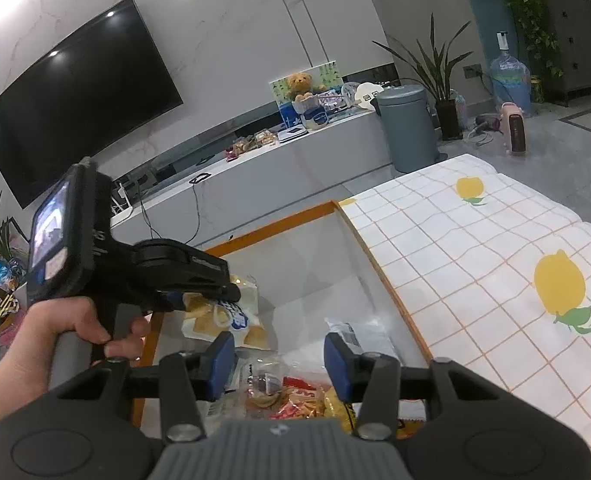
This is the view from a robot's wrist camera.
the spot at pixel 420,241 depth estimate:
16.6 in.
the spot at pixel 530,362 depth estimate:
8.8 in.
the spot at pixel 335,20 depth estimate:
57.6 in.
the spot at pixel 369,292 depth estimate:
14.0 in.
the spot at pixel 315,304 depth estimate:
15.5 in.
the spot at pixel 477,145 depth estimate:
58.5 in.
